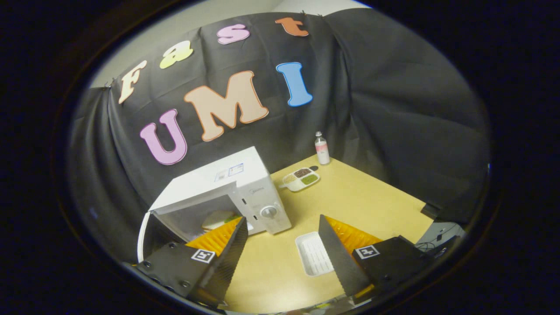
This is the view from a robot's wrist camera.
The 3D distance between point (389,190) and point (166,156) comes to 1045 millimetres.
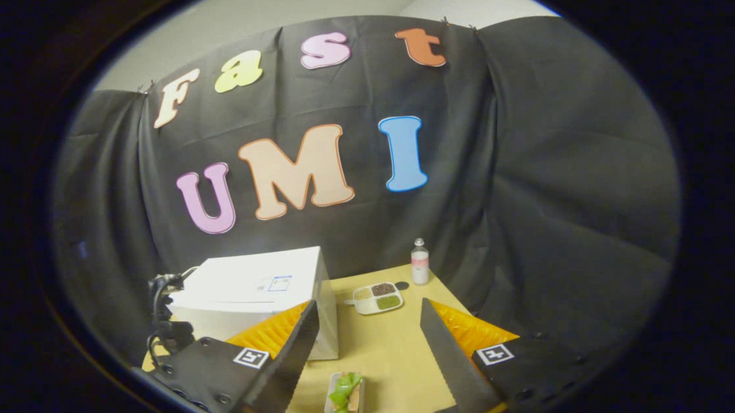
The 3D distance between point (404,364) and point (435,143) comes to 780 millimetres.
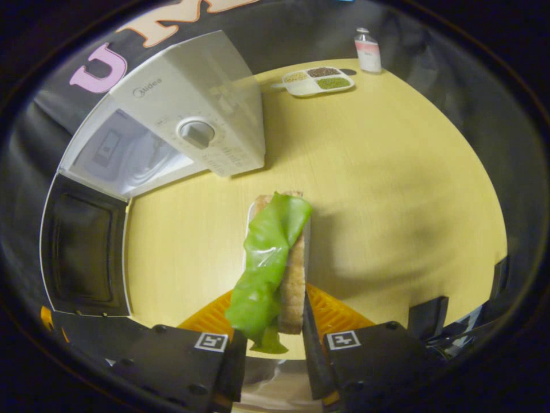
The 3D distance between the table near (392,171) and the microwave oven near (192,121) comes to 260 millimetres.
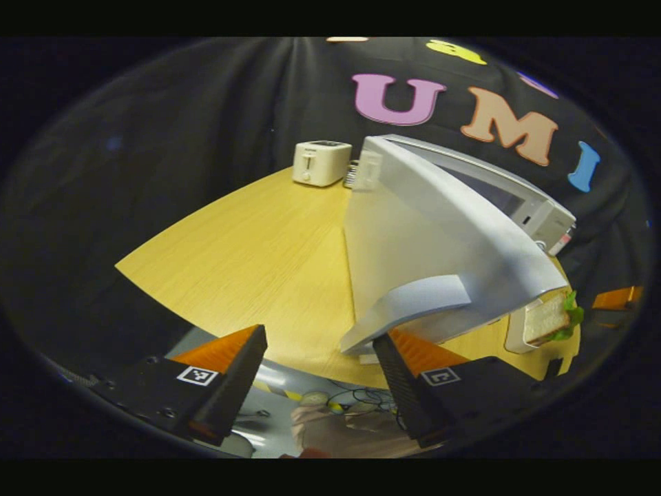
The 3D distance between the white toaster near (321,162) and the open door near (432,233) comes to 517 millimetres.
